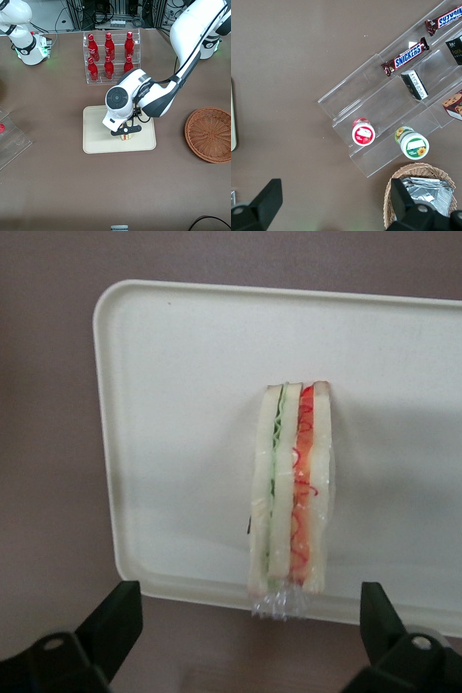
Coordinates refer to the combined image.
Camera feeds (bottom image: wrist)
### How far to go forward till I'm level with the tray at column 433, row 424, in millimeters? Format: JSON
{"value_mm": 123}

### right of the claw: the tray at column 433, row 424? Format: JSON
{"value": true}

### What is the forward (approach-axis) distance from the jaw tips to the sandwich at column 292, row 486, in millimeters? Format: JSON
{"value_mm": 77}

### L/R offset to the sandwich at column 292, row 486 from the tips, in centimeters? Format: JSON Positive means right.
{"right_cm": 2.0}

